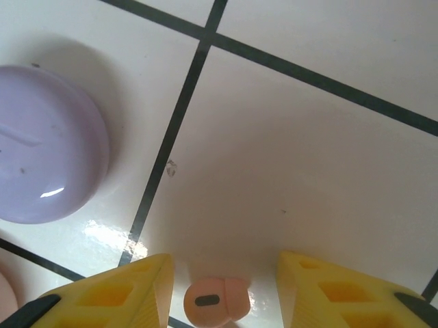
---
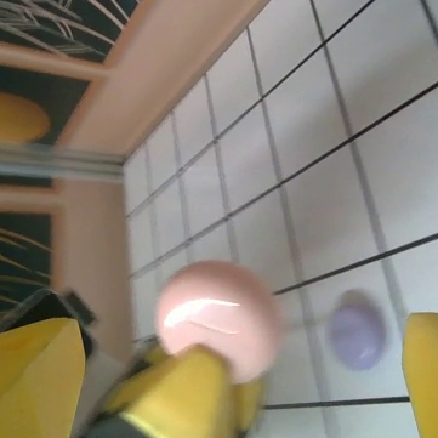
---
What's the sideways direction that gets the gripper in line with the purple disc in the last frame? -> right
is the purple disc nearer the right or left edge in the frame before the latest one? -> left
